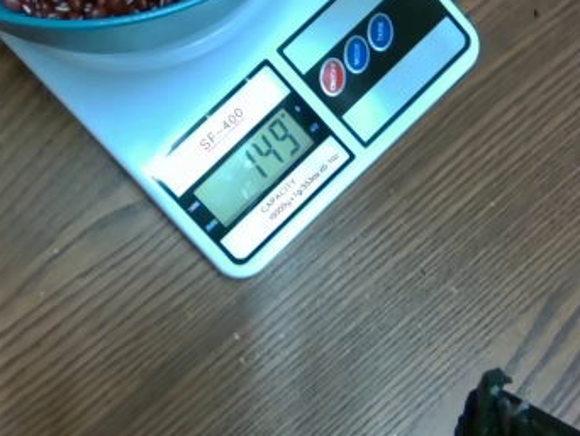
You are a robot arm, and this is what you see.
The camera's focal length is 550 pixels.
Before grasping the white scale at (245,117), what lateral and vertical alignment move is needed (inches)? right 0.6 inches, then up 0.4 inches
Along the gripper's pointing direction, how far is the fingertip plane from the white scale (inches)? 6.0 inches
